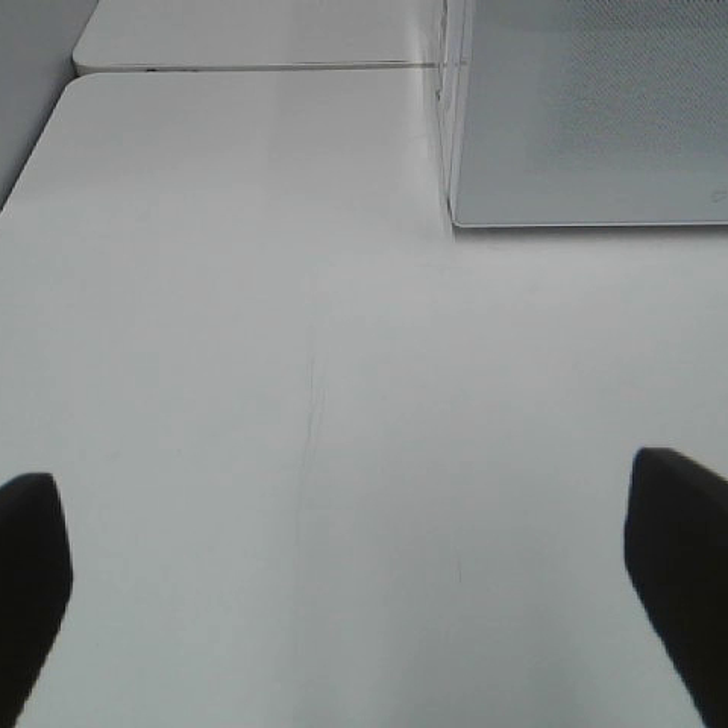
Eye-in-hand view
The separation between the fingertips and the microwave located at column 642, row 106 measures 42 centimetres.
